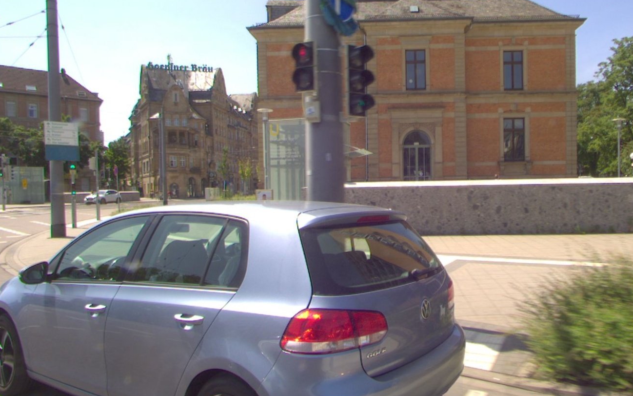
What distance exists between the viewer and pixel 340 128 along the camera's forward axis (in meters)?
5.76

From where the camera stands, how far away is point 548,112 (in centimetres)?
2825

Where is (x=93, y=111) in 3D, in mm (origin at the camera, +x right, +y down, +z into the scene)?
(-35790, -13539, 82484)

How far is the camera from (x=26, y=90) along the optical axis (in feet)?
253

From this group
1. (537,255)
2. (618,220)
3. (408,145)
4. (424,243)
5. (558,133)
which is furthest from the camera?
(408,145)

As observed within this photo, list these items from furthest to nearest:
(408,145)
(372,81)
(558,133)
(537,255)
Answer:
(408,145) > (558,133) > (537,255) > (372,81)

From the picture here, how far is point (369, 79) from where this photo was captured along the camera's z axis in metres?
5.68

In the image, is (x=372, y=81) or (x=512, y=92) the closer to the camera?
(x=372, y=81)

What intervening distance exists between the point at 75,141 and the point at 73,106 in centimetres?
7083

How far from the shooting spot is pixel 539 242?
10.5 metres

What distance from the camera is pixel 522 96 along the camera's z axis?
92.8ft

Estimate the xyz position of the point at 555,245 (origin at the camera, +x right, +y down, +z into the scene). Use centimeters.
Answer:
(518, 99, 986)

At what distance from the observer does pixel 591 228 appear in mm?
11440

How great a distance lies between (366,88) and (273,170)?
16505mm

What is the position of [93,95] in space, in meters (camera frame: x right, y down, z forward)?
(-35.74, -16.00, 82.57)

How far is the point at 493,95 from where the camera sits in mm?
28604

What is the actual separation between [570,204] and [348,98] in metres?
8.69

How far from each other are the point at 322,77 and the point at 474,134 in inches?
1001

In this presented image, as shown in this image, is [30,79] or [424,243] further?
[30,79]

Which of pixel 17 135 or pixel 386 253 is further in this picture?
pixel 17 135

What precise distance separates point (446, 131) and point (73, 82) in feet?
241

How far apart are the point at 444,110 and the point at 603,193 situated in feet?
58.0

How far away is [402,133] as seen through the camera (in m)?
28.9
